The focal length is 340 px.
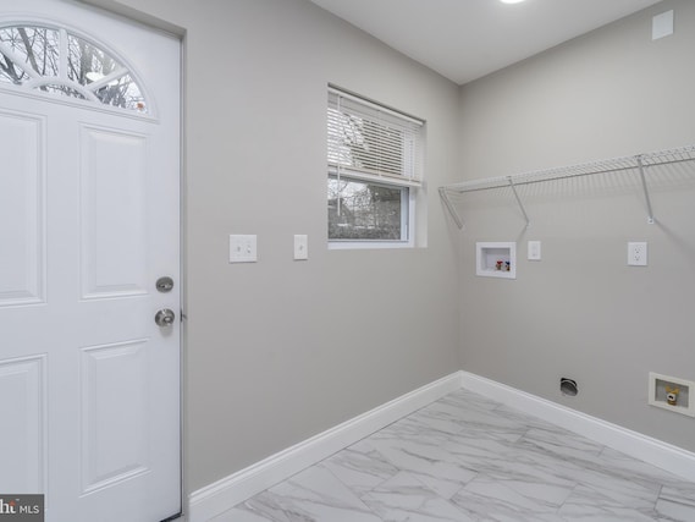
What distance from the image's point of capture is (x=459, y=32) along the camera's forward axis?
1.98 metres

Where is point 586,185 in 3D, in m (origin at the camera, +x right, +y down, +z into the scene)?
(1.42, -0.45, 2.01)

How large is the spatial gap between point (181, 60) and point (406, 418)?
233cm

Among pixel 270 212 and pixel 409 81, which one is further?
pixel 409 81

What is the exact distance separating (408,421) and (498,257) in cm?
133

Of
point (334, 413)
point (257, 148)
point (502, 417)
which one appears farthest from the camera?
point (502, 417)

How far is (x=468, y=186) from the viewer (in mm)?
2496

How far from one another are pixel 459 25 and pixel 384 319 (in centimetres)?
176

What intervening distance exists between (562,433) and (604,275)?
38.8 inches

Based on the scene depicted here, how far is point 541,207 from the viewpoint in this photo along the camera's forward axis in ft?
7.25

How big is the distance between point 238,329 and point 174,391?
351mm

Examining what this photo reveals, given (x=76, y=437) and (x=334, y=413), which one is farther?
(x=334, y=413)

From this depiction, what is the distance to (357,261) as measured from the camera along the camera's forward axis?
201 centimetres

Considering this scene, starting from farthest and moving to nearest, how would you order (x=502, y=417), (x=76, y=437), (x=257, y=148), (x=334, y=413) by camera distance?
(x=502, y=417) → (x=334, y=413) → (x=257, y=148) → (x=76, y=437)

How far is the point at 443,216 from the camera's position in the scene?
2548 mm

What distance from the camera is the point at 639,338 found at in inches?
71.9

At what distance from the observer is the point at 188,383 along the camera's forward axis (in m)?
1.40

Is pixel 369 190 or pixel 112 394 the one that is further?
pixel 369 190

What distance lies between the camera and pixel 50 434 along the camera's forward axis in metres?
1.19

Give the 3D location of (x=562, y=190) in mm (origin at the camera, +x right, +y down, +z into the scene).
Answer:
(1339, -440, 2113)

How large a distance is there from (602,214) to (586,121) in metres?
0.56

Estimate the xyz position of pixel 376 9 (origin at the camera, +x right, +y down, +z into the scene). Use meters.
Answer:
(0.15, -1.32, 1.79)

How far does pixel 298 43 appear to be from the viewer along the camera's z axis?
1.70m
